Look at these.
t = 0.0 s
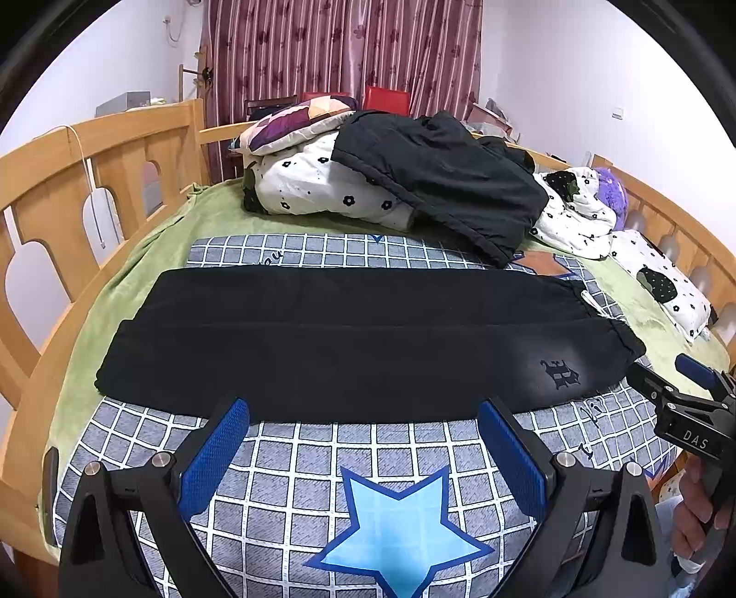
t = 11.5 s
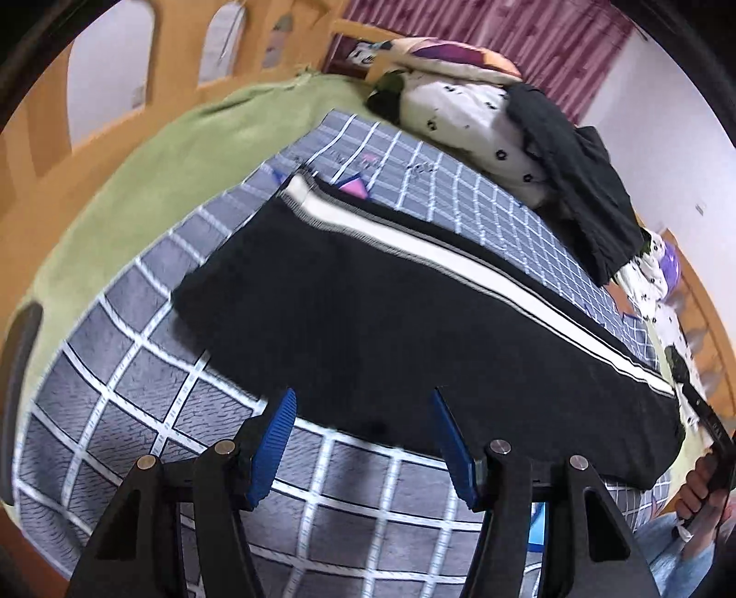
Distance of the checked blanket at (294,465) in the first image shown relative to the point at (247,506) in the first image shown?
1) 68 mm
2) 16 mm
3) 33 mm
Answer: 1) 68 mm
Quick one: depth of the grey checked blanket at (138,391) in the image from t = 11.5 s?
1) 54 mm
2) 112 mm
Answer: 2) 112 mm
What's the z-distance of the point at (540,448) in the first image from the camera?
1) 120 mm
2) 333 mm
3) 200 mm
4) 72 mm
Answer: 4) 72 mm
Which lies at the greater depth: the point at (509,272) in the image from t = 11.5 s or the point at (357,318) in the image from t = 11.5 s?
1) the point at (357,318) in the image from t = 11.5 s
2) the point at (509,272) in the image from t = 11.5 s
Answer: 2) the point at (509,272) in the image from t = 11.5 s
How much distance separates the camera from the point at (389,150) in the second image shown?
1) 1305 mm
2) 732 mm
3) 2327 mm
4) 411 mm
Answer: 4) 411 mm
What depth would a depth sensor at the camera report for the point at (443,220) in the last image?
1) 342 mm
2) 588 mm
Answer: 1) 342 mm
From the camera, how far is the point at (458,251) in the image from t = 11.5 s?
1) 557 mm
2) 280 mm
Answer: 2) 280 mm
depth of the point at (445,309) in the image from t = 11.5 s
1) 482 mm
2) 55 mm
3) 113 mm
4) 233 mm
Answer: 4) 233 mm
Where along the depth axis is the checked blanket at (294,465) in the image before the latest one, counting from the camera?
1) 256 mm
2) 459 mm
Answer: 1) 256 mm
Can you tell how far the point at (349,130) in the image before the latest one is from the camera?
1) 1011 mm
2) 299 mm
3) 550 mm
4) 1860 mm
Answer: 3) 550 mm
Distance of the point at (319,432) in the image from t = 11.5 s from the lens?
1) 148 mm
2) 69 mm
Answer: 1) 148 mm
